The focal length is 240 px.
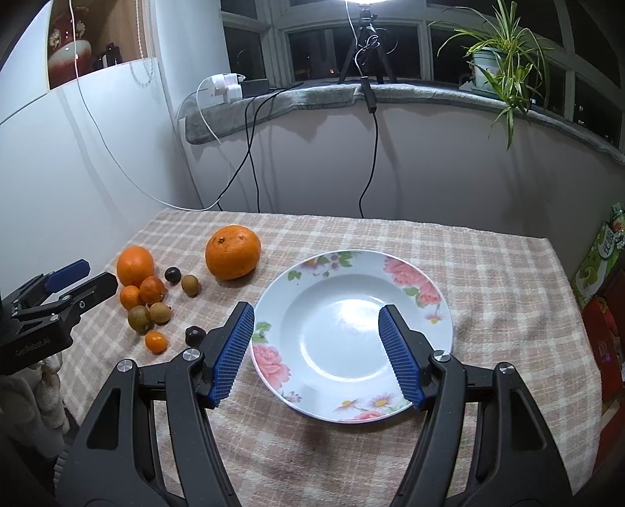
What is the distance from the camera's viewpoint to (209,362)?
70mm

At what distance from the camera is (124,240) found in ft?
1.328

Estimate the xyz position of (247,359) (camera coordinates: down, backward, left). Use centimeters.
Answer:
(9.7, -18.5, 5.7)

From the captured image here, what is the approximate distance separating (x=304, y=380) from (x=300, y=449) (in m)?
0.056

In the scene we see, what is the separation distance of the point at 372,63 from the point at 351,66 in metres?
0.049

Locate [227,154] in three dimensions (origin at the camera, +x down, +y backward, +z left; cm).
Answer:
(-22.0, -51.8, 20.7)

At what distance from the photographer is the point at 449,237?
27.1 cm

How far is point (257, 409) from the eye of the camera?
5.78 inches

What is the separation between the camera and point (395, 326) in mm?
93

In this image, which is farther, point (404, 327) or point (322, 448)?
point (322, 448)

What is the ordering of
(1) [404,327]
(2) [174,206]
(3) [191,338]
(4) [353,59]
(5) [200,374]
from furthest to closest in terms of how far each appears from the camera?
(2) [174,206]
(4) [353,59]
(3) [191,338]
(1) [404,327]
(5) [200,374]

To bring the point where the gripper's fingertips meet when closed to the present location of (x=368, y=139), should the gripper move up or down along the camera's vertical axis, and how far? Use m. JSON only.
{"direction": "up", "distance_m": 0.239}

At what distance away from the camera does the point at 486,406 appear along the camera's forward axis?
53 mm

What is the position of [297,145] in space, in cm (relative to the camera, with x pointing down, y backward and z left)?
(-20.8, -46.4, 3.5)

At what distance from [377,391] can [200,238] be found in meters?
0.333

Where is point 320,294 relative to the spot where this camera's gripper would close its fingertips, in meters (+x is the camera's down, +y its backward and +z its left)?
(0.009, -0.096, -0.005)

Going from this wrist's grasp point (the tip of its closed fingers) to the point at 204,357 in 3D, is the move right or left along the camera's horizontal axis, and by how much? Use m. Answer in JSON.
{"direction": "left", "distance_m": 0.040}

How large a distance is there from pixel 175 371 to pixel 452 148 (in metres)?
0.491

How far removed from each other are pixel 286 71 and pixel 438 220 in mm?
1038

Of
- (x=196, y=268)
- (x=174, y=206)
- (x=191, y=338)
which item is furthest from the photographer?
(x=174, y=206)

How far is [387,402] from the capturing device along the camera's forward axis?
5.08 inches

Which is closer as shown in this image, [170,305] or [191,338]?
[191,338]

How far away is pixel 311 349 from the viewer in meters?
0.191

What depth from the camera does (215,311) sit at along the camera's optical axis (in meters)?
0.238

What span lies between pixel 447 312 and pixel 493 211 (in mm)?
390

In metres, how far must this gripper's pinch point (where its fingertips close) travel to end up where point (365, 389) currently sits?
0.079

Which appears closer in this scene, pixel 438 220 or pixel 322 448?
pixel 322 448
